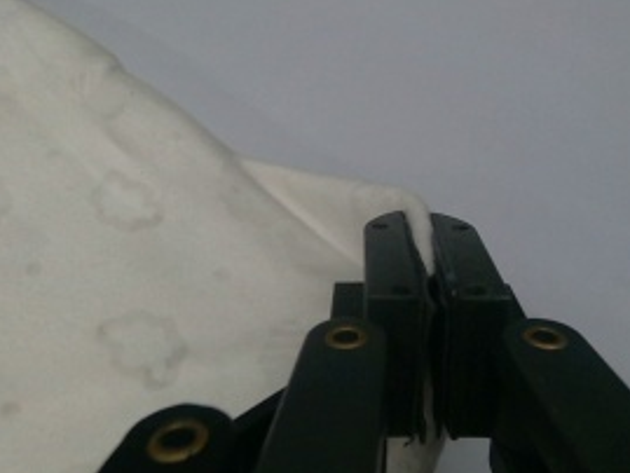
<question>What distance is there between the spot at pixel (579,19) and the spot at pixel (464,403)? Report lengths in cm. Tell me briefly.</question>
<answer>Around 20.5 cm.</answer>
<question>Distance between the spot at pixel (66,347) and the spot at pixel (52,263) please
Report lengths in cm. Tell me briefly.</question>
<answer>roughly 2.8 cm</answer>
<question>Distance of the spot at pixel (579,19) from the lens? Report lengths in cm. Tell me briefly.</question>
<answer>It's 21.1 cm away.</answer>
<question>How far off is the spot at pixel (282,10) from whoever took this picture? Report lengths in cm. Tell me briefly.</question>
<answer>I'd estimate 19.9 cm.</answer>
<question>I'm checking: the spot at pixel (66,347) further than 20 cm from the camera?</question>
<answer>no</answer>
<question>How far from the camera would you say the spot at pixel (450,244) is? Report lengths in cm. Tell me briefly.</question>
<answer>It's roughly 9.1 cm from the lens.</answer>
